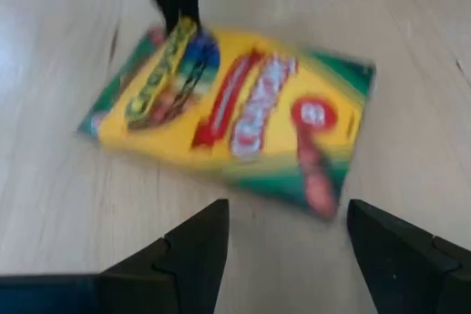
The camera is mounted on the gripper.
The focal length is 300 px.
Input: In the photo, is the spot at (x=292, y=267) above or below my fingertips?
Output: below
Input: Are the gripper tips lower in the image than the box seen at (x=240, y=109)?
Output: yes
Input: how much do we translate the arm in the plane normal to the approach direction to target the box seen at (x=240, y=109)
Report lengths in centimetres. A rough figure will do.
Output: left 2cm; up 4cm
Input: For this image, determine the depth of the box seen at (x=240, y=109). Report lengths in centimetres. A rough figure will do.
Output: ~11cm
